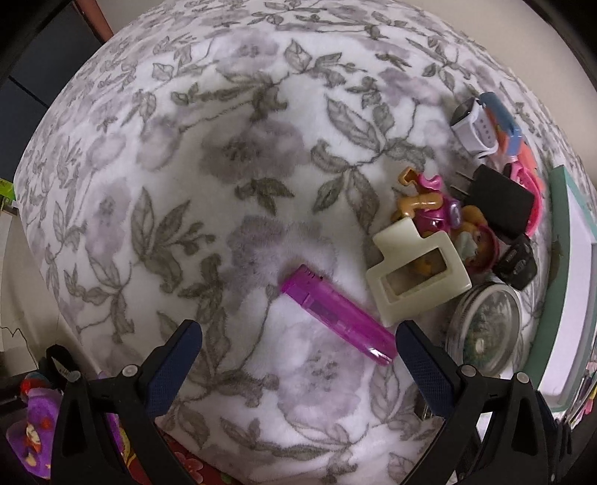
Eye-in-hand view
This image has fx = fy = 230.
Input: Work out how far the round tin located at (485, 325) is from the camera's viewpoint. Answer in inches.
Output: 4.3 in.
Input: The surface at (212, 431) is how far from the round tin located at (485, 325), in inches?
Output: That's roughly 8.0 in.
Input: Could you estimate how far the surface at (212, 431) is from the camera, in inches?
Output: Roughly 4.8 in.
